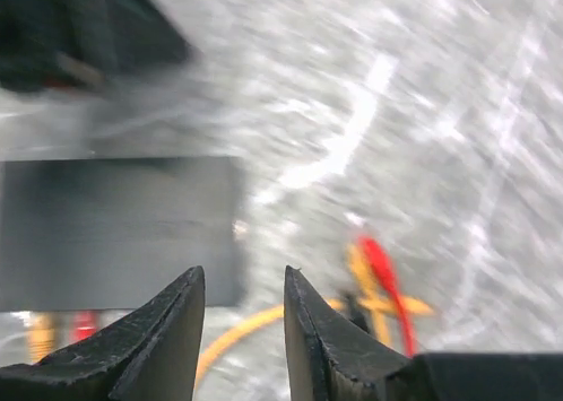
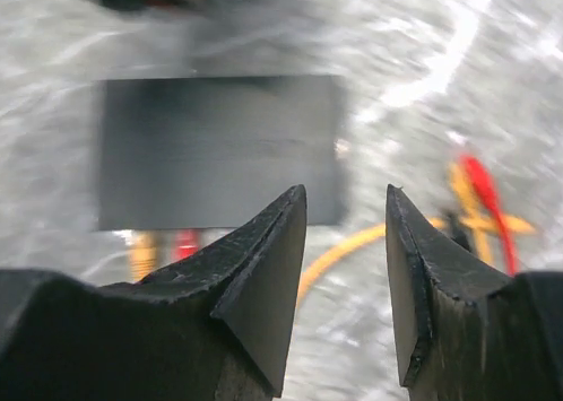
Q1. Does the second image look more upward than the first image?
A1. No.

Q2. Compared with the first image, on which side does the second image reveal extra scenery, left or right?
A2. Left.

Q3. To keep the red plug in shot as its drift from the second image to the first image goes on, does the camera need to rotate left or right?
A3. Left.

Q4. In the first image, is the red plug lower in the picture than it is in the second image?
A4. Yes.

